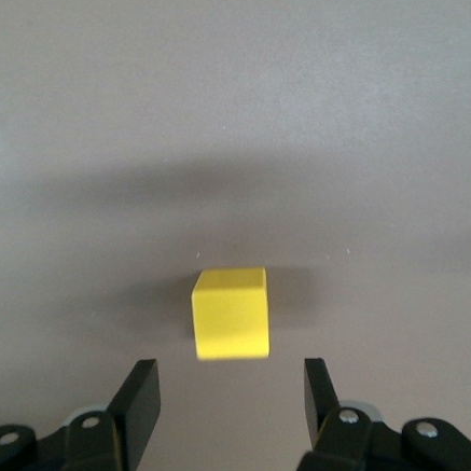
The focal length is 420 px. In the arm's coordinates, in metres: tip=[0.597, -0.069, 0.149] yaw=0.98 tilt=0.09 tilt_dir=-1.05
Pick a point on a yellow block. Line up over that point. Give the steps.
Yellow block: pixel (230, 295)
Spot straight below the gripper: (247, 278)
Offset right in the image ≈ -0.011 m
Offset up in the image ≈ -0.007 m
Image right, in the arm's axes = (cos(yaw), sin(yaw)) = (cos(0.98), sin(0.98)) = (0.557, 0.830)
Image up, in the arm's axes = (-sin(yaw), cos(yaw)) = (-0.830, 0.557)
Move = offset right × image right + offset up × image up = -0.011 × (0.557, 0.830) + (-0.007) × (-0.830, 0.557) = (0.000, -0.013) m
Goal = tip + move = (0.597, -0.069) + (0.000, -0.013) = (0.597, -0.082) m
Distance to move = √(0.000² + (-0.013)²) = 0.013 m
Already lined up (within 0.02 m)? 0.013 < 0.02, so yes
